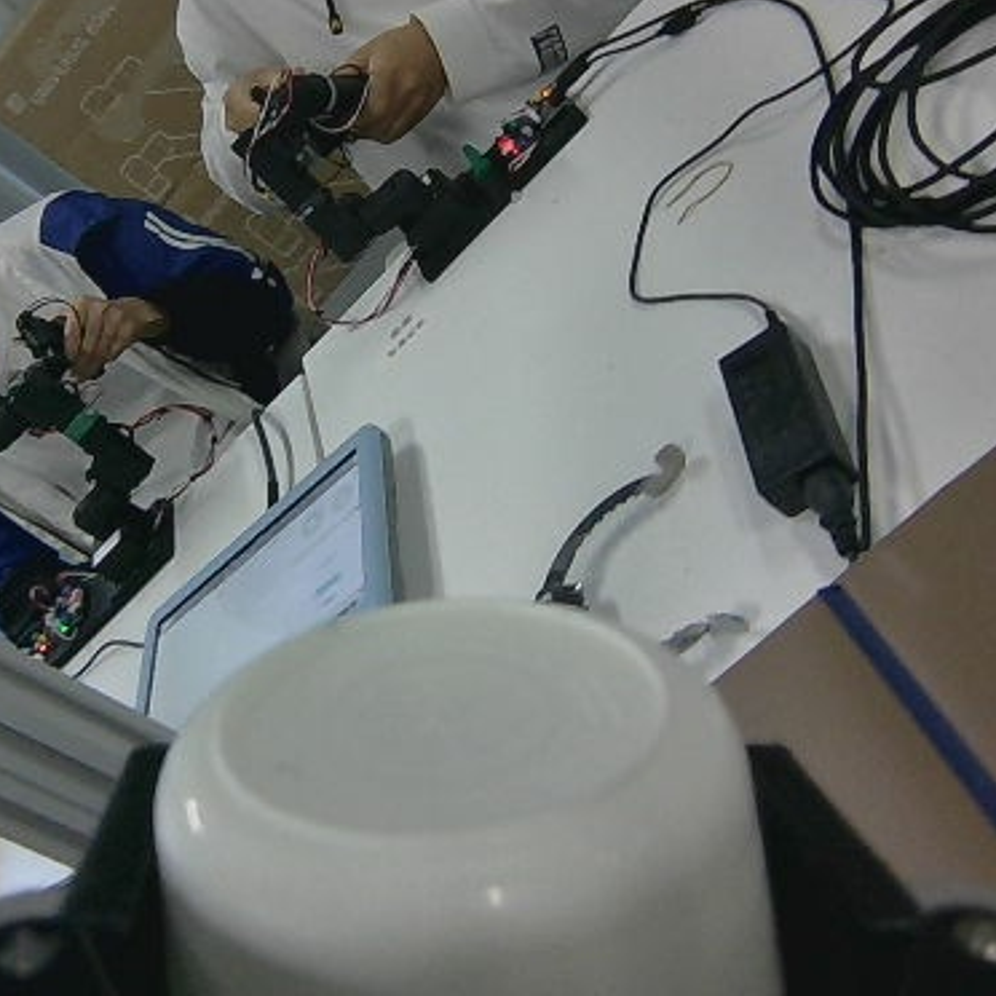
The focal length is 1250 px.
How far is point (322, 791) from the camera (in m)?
0.112
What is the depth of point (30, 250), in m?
1.558
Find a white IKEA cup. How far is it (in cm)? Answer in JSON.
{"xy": [440, 796], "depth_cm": 10.9}
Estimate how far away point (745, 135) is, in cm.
87.8
